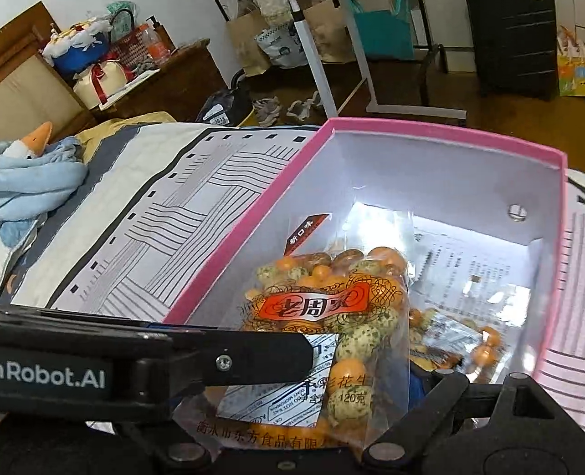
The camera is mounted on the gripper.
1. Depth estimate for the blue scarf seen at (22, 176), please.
60.6 centimetres
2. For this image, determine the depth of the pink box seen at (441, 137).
23.0 centimetres
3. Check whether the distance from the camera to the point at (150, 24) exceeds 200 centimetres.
No
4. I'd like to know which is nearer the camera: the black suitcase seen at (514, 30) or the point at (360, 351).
The point at (360, 351)
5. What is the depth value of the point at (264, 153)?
46.9 centimetres
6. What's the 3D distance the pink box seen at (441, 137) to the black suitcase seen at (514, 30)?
113.7 centimetres
